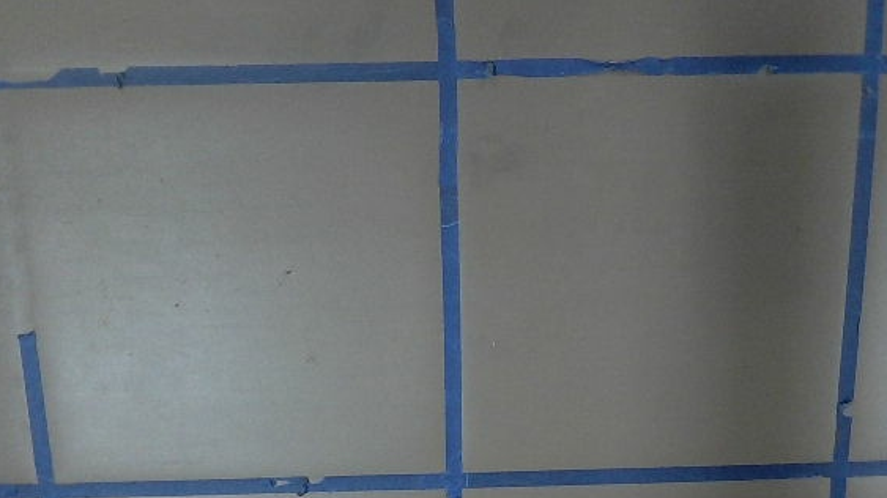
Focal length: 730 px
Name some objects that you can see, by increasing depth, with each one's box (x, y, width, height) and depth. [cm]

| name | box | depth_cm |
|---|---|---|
| blue tape | [458, 55, 410, 24] | 40.8 |
| blue tape | [466, 462, 364, 27] | 45.2 |

